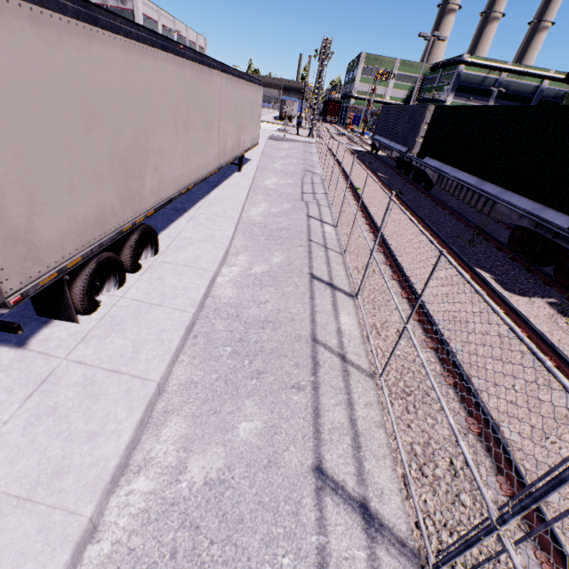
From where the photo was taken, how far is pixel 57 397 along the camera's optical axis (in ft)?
10.3

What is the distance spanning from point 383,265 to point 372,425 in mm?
4404

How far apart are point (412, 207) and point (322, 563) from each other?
12808 mm

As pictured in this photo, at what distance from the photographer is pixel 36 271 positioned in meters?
3.21

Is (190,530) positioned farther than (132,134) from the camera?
No

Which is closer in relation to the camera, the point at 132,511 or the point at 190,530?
the point at 190,530

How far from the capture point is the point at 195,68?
630 centimetres

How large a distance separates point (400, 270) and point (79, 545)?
6.62 metres

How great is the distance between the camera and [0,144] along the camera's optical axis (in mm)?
2604

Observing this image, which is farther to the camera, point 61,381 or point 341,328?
point 341,328

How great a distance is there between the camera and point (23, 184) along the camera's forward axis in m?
2.88

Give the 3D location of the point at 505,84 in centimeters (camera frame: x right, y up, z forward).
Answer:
(4145, 3761, 5338)

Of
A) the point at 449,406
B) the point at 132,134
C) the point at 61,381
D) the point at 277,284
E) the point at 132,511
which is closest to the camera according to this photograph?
the point at 132,511

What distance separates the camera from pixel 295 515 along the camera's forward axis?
8.80 ft

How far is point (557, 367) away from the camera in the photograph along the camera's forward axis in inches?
187

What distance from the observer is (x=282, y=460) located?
3.07 m

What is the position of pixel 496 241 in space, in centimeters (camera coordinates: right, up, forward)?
(719, 146, 965)

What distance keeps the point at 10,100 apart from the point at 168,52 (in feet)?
11.5

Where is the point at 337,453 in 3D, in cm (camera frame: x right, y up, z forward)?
(60, -192, 322)

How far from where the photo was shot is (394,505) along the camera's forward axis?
113 inches

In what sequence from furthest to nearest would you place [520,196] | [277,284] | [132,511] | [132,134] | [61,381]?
[520,196] → [277,284] → [132,134] → [61,381] → [132,511]

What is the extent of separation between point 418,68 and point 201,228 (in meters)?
82.1

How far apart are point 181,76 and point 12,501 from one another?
6905mm
